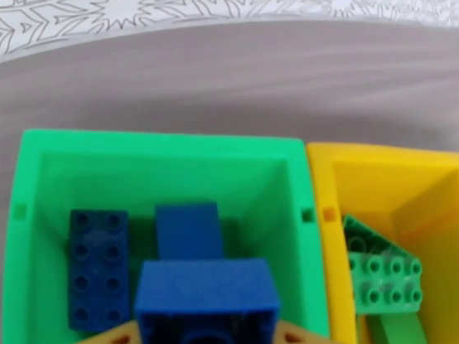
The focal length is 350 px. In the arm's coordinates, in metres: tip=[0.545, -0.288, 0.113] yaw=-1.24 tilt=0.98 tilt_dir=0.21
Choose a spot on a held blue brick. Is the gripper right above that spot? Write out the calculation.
Held blue brick: pixel (207, 302)
Where the gripper would land: (207, 339)
Gap right in the image ≈ -0.006 m
Gap up in the image ≈ 0.008 m
Image right, in the arm's axes = (cos(yaw), sin(yaw)) = (cos(-1.24), sin(-1.24)) = (0.325, -0.946)
Image up, in the arm's axes = (-sin(yaw), cos(yaw)) = (0.946, 0.325)
Move = gap right × image right + gap up × image up = -0.006 × (0.325, -0.946) + 0.008 × (0.946, 0.325) = (0.006, 0.008) m
Goal = tip + move = (0.545, -0.288) + (0.006, 0.008) = (0.551, -0.280) m
Distance to move = √(0.006² + 0.008²) = 0.010 m
Lined up (within 0.02 m)? 0.010 < 0.02, so yes
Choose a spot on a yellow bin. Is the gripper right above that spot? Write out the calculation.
Yellow bin: pixel (383, 161)
Where the gripper would land: (207, 339)
Gap right in the image ≈ 0.091 m
Gap up in the image ≈ 0.075 m
Image right, in the arm's axes = (cos(yaw), sin(yaw)) = (cos(-1.24), sin(-1.24)) = (0.325, -0.946)
Image up, in the arm's axes = (-sin(yaw), cos(yaw)) = (0.946, 0.325)
Move = gap right × image right + gap up × image up = 0.091 × (0.325, -0.946) + 0.075 × (0.946, 0.325) = (0.101, -0.062) m
Goal = tip + move = (0.545, -0.288) + (0.101, -0.062) = (0.646, -0.350) m
Distance to move = √(0.101² + (-0.062)²) = 0.119 m
Lined up (within 0.02 m)? 0.119 ≥ 0.02, so no
